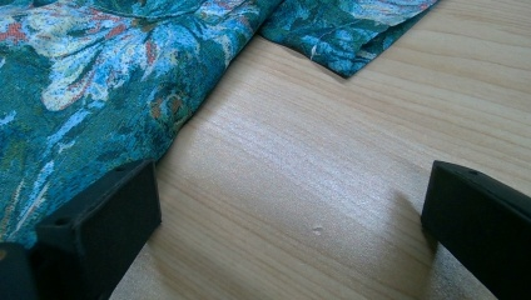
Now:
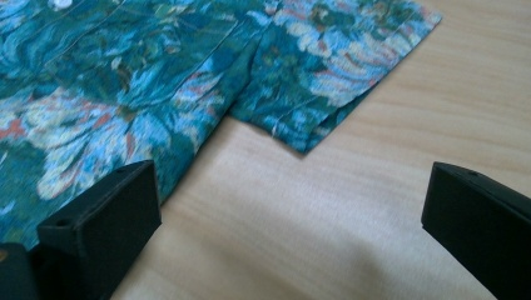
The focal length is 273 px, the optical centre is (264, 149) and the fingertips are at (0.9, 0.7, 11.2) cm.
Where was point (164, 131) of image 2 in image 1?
[192, 37]
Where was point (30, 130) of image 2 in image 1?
[32, 35]
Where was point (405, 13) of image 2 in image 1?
out of view
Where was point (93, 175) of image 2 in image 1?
[107, 86]
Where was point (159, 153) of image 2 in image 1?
[187, 59]
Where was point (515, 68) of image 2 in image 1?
out of view
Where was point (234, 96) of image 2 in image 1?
[269, 11]
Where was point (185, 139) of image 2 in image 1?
[217, 46]
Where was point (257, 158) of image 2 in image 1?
[293, 79]
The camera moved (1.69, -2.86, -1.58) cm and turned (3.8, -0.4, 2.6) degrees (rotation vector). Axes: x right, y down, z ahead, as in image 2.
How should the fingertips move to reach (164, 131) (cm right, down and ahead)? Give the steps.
Match in image 1: (192, 37)
Lens distortion: small
Without the rotation = (192, 37) rotated by (-3.8, 0.4, -2.6) degrees = (191, 61)
Parallax in y = 61 − 131 = -70 px
Pixels from centre = 61 − 149 = -88 px
Depth = (focal length × move down − pixels from centre × move ahead) ÷ parallax = (273 × (-2.86) − (-88) × (-1.58)) ÷ (-70) = (-780.78 − 139.04) ÷ (-70) = -919.82 ÷ (-70) = 13.1 cm
Right of the camera = (x − centre x) × depth ÷ focal length = (164 − 264) × 13.1 ÷ 273 = -4.8 cm
Down from the camera = (y − centre y) × depth ÷ focal length = (131 − 149) × 13.1 ÷ 273 = -0.9 cm
Offset = (right, down, depth) − fingertips = (-4.8, -0.9, 13.1) − (0.9, 0.7, 11.2) = (-5.7, -1.6, 1.9) cm
Between the fingers? no
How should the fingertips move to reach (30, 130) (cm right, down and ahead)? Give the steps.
Match in image 1: (32, 35)
Lens distortion: small
Without the rotation = (32, 35) rotated by (-3.8, 0.4, -2.6) degrees = (36, 66)
Parallax in y = 66 − 130 = -64 px
Pixels from centre = 66 − 149 = -83 px
Depth = (focal length × move down − pixels from centre × move ahead) ÷ parallax = (273 × (-2.86) − (-83) × (-1.58)) ÷ (-64) = (-780.78 − 131.14) ÷ (-64) = -911.92 ÷ (-64) = 14.2 cm
Right of the camera = (x − centre x) × depth ÷ focal length = (30 − 264) × 14.2 ÷ 273 = -12.2 cm
Down from the camera = (y − centre y) × depth ÷ focal length = (130 − 149) × 14.2 ÷ 273 = -1.0 cm
Offset = (right, down, depth) − fingertips = (-12.2, -1.0, 14.2) − (0.9, 0.7, 11.2) = (-13.1, -1.7, 3.0) cm
Between the fingers? no
